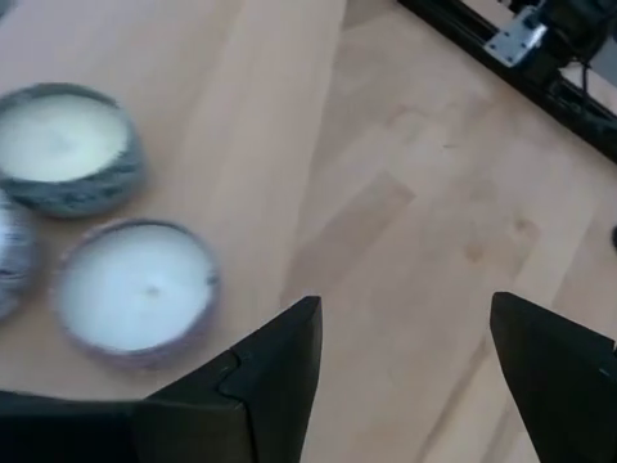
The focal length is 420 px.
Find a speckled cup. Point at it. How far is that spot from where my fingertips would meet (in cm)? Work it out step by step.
Where the fingertips would meet: at (404, 308), depth ≈ 11.0 cm
Speckled cup: at (84, 197), depth ≈ 18.3 cm
Ahead = object depth - fingertip depth = 18.3 - 11.0 = 7.3 cm
Right of the fingertips ≈ -13.5 cm
Down from the fingertips ≈ -3.6 cm
Total distance = sqrt(ahead^2 + right^2 + down^2) = sqrt(7.3^2 + (-13.5)^2 + (-3.6)^2) = 15.8 cm
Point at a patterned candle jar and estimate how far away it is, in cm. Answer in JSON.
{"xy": [61, 152], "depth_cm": 18.4}
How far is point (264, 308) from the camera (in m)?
0.211
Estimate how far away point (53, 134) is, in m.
0.186
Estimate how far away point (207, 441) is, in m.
0.048
